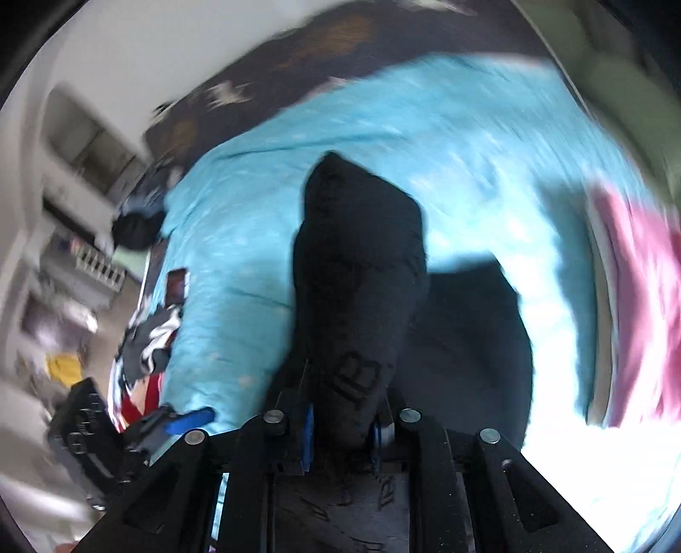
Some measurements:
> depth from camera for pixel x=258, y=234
49.0 centimetres
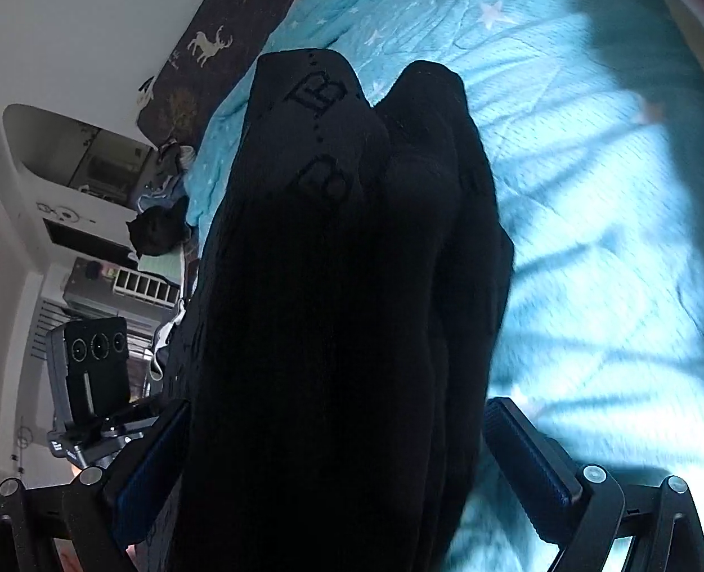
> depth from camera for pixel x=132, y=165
283.8 centimetres
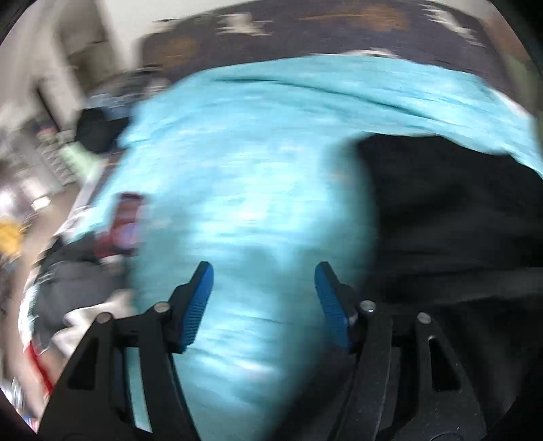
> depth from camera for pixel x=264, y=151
28.3 centimetres
